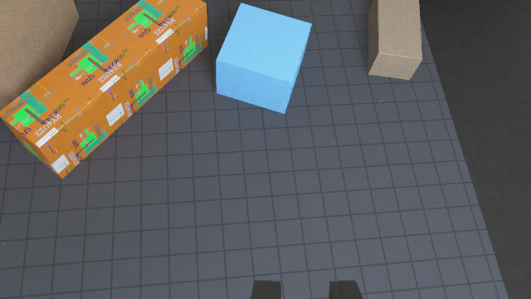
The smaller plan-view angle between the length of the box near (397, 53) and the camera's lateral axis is 84 deg.
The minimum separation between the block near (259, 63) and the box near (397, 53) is 77mm.
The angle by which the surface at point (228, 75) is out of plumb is 0 deg.
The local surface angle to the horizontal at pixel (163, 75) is 90 deg.
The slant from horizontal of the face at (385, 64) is 90 deg.
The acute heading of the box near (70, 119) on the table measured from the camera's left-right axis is 52 deg.
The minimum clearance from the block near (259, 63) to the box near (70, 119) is 30mm.
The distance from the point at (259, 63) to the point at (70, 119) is 183mm.
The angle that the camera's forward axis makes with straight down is 27 deg.
